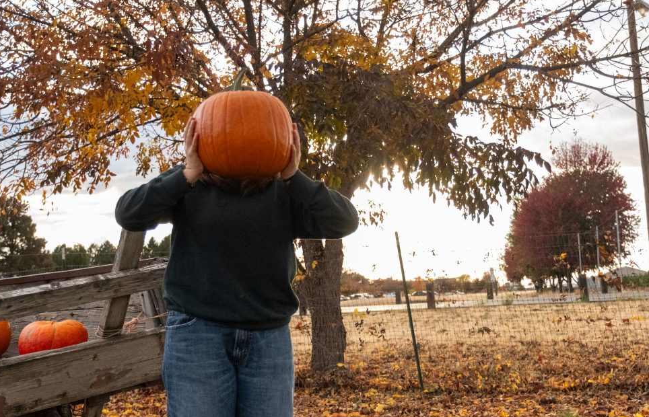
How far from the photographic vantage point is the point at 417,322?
1234 cm

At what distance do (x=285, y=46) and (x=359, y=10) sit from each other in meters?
1.01

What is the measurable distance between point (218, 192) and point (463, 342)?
29.0 feet

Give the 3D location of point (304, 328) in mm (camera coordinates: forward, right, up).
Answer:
(8174, -275, -1676)

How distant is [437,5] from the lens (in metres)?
8.17

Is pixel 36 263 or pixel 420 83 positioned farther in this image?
pixel 36 263

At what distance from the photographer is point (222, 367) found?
187 cm

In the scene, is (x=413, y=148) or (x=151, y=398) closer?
(x=413, y=148)

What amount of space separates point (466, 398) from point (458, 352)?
2747mm

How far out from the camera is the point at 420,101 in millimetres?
6363

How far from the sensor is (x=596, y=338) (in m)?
9.79

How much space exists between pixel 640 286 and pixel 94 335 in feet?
36.2

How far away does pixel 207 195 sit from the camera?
6.63 feet

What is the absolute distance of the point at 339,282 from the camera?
8144 mm

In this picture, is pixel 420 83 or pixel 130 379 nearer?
pixel 130 379

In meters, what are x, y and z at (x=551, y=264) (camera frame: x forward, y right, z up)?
(18.90, 7.40, -1.84)

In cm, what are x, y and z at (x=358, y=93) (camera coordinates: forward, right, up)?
(566, 33, 111)

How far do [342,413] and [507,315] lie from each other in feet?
19.0

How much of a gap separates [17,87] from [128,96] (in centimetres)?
131

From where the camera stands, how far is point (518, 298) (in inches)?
417

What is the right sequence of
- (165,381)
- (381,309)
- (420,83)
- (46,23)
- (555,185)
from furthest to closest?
(555,185)
(381,309)
(420,83)
(46,23)
(165,381)

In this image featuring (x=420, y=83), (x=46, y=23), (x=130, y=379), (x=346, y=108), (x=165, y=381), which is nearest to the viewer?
(x=165, y=381)

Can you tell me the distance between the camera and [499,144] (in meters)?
6.69
